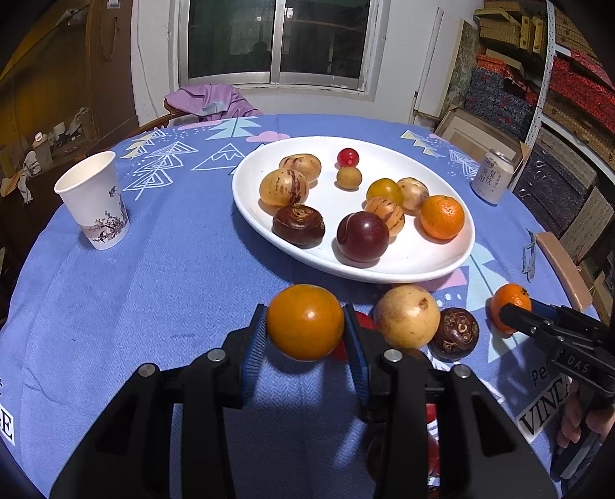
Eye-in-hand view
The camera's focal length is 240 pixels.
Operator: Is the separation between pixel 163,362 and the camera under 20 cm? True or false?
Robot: True.
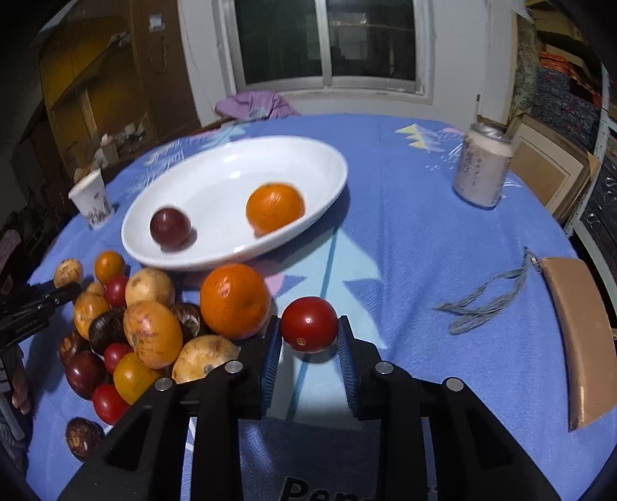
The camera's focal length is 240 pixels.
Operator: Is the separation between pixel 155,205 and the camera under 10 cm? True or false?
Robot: False.
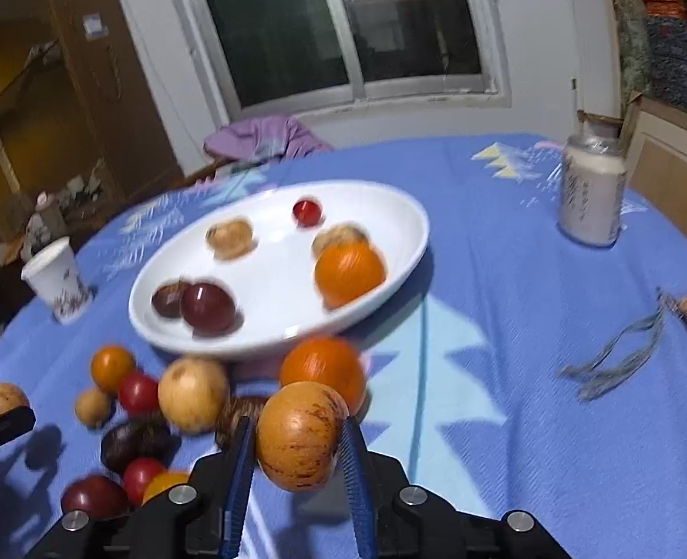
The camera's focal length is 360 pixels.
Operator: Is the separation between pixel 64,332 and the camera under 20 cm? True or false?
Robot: False.
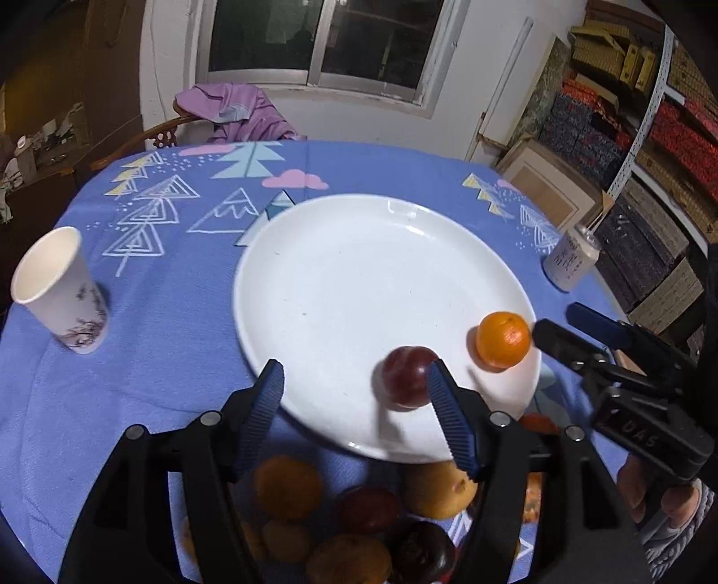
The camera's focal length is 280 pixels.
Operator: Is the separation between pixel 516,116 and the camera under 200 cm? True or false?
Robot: True.
